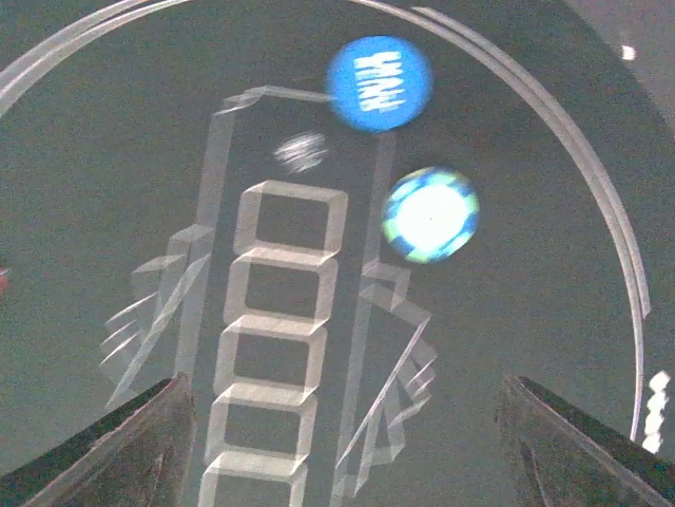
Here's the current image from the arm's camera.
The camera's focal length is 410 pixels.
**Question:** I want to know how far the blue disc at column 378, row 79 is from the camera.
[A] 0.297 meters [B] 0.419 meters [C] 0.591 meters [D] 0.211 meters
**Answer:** [D]

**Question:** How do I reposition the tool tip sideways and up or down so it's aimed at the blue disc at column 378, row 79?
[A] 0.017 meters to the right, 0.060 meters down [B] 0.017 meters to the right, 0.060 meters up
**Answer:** [B]

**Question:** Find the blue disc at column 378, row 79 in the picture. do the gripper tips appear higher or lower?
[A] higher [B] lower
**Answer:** [B]

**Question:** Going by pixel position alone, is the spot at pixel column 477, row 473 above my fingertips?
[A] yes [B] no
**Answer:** [B]

